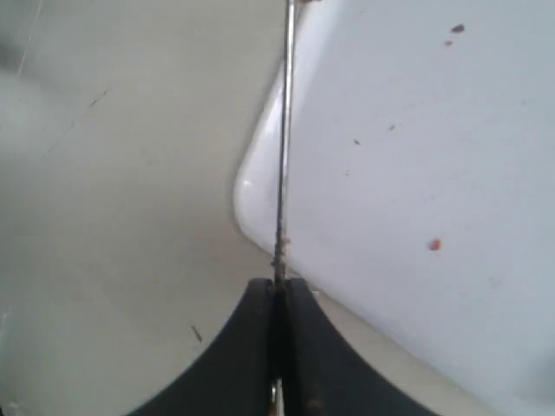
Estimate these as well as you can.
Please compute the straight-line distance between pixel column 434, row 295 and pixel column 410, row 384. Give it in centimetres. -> 3.6
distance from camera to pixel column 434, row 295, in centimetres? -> 16.8
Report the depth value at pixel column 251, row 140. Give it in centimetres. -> 25.0
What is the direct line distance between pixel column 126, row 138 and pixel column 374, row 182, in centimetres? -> 26.5
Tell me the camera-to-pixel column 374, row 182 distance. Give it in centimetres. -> 19.6
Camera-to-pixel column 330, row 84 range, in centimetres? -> 22.6
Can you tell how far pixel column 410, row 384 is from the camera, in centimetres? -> 16.9
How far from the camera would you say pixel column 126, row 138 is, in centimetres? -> 38.6
